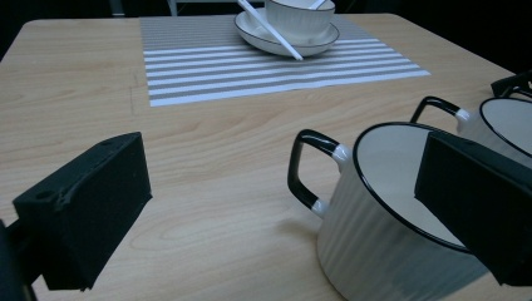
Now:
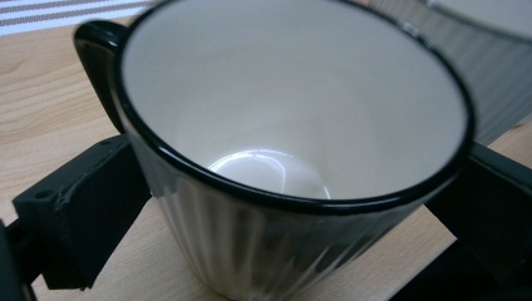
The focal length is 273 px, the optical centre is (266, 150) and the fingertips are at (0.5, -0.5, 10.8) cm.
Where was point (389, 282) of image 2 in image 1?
out of view
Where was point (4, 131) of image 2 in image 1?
[197, 172]
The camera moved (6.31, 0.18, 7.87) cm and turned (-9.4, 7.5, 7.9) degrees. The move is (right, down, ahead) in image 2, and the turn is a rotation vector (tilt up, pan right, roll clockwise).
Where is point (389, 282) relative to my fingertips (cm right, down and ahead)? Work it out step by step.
Match in image 1: out of view, so can't triangulate
Estimated depth ≈ 13.5 cm
Right of the camera = (x − centre x) × depth ÷ focal length = (389 − 266) × 13.5 ÷ 273 = 6.1 cm
Down from the camera = (y − centre y) × depth ÷ focal length = (282 − 150) × 13.5 ÷ 273 = 6.5 cm
Offset = (right, down, depth) − fingertips = (6.1, 6.5, 13.5) − (0.5, -0.5, 10.8) = (5.6, 7.0, 2.7) cm
Between the fingers? no
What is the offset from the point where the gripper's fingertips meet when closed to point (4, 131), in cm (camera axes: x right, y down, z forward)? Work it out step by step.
Match in image 1: (197, 172)
Lens distortion: small
Without the rotation = (197, 172) rotated by (9.4, -7.5, -7.9) degrees = (158, 139)
Disparity in x = 158 − 4 = 154 px
Pixels from centre = 158 − 266 = -108 px
Depth = (focal length × move right − pixels from centre × move ahead) ÷ disparity = (273 × 6.31 − (-108) × 7.87) ÷ 154 = (1722.63 − (-849.96)) ÷ 154 = 2572.59 ÷ 154 = 16.7 cm
Right of the camera ≈ -16.2 cm
Down from the camera ≈ -1.2 cm
Offset = (right, down, depth) − fingertips = (-16.2, -1.2, 16.7) − (0.5, -0.5, 10.8) = (-16.7, -0.7, 5.9) cm
Between the fingers? no
